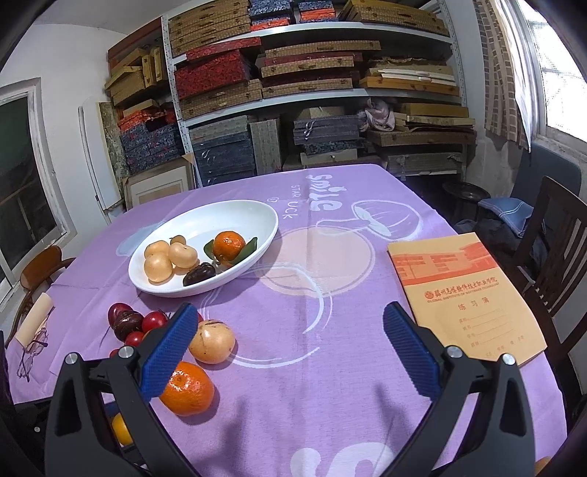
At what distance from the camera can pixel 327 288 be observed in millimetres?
254

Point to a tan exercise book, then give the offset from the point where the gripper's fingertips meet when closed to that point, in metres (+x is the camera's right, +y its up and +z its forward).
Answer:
(462,290), offset (0.195, -0.018, 0.066)

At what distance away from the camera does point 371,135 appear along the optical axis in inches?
47.99

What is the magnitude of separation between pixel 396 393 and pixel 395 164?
4.365ft

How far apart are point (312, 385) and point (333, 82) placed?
1.390 metres

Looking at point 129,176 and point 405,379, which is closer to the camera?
point 405,379

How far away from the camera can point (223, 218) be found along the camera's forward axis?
0.429 meters

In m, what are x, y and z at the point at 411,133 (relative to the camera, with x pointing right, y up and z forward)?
(0.712, 0.632, 1.063)

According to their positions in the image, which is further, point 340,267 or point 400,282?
point 340,267

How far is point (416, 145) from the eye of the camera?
1141 millimetres

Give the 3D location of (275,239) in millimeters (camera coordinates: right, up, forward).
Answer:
(-22, 5, 362)

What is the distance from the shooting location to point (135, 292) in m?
0.290

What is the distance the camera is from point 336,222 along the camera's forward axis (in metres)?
0.377

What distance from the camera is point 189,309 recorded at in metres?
0.102

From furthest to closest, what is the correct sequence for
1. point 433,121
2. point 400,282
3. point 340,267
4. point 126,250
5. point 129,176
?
point 129,176 > point 433,121 > point 126,250 > point 340,267 > point 400,282

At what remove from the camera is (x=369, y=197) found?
0.445 meters

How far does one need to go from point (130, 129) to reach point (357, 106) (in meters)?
1.694

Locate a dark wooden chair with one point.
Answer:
[558, 253]

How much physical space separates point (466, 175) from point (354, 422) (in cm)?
181.2
